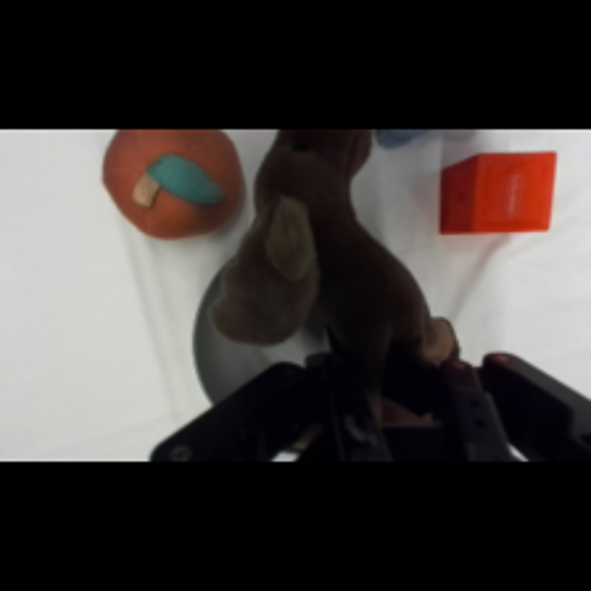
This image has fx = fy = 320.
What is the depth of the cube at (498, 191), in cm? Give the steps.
Actual span ≈ 5.2 cm
Edges: (498, 154), (498, 230)
Apparent span = 230 - 154 = 76 px
Distance from the camera = focal length × actual span / apparent span = 320 × 5.2 / 76 = 21.9 cm
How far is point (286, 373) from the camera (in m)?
0.109
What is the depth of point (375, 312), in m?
0.123
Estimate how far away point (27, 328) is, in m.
0.287
